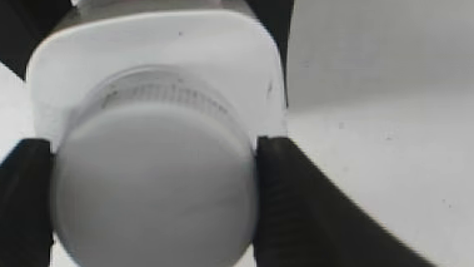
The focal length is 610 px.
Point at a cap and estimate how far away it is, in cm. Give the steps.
Pixel: (153, 198)
Endpoints: (53, 182), (254, 182)
Span in pixels = 254 − 53 = 201 px
True span ≈ 3.5 cm
Depth = focal length × true span / span in pixels = 610 × 3.5 / 201 = 10.6 cm
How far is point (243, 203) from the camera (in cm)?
10.6
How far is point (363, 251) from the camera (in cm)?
7.9
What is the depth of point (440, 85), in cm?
22.5
